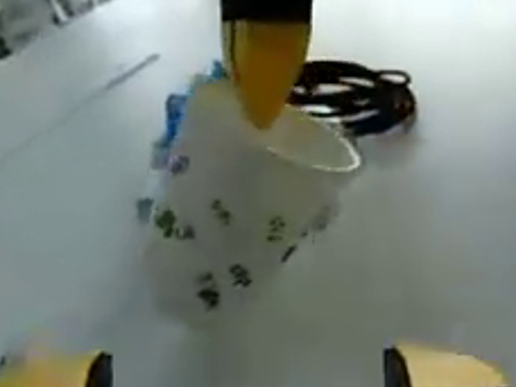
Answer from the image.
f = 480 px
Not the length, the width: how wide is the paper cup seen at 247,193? 5.4 cm
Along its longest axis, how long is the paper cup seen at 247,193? 8.6 cm
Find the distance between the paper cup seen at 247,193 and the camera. 15.1 cm
